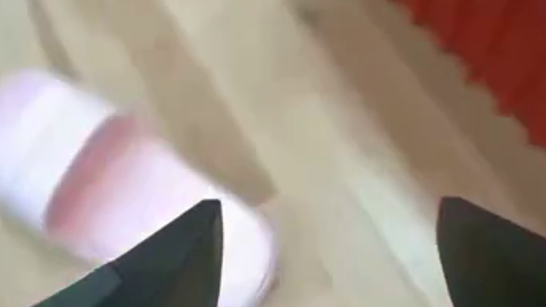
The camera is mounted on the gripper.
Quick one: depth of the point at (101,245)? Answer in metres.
Roughly 0.352 m
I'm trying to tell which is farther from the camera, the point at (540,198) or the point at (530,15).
The point at (540,198)
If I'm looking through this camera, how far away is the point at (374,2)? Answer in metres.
Roughly 0.424 m
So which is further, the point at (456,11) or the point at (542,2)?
The point at (456,11)
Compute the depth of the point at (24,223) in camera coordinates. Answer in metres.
Roughly 0.382 m
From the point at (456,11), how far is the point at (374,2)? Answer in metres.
Roughly 0.098 m
